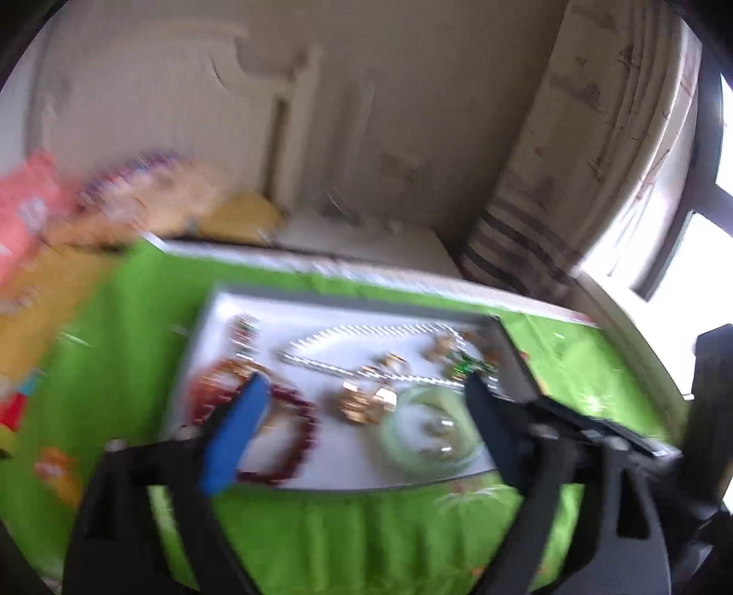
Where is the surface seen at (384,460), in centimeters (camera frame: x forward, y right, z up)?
(17.0, 1.3, -10.8)

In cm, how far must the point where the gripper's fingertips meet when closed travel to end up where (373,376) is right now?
10.1

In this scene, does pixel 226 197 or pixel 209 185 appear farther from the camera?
pixel 226 197

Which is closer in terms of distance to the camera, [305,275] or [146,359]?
[146,359]

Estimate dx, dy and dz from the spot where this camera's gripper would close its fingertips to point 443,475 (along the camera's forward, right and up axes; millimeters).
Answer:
(16, 49, -73)

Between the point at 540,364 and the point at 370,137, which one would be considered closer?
the point at 540,364

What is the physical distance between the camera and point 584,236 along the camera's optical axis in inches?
18.42

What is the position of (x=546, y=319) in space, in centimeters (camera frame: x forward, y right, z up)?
(39.5, 29.8, -3.0)

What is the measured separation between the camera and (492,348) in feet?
0.93

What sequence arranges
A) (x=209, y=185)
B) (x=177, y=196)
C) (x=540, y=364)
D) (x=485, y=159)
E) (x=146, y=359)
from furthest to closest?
(x=485, y=159) → (x=209, y=185) → (x=177, y=196) → (x=540, y=364) → (x=146, y=359)

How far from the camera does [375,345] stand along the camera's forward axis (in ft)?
0.84

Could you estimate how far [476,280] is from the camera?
78.3 centimetres

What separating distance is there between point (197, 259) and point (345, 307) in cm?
19.4

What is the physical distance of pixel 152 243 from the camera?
283 mm

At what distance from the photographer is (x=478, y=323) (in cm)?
30.1

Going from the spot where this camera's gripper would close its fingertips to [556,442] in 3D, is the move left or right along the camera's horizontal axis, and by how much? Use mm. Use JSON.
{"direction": "right", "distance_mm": 61}

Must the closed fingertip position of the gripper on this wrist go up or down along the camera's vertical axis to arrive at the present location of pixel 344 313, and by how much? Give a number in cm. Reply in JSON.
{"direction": "up", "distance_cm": 2.3}

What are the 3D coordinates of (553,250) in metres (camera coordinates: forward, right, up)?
(0.619, 0.496, 0.135)

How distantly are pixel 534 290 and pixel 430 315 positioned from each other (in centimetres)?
50.4

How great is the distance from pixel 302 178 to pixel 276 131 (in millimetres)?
195

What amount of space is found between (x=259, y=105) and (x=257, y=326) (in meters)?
0.84

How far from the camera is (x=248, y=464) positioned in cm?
14.2

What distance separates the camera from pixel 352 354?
0.24m

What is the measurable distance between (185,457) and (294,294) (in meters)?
0.20

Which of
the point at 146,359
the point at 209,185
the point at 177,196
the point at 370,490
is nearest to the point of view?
the point at 370,490

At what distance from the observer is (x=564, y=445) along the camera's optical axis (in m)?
0.07

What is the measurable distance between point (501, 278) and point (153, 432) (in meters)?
0.83
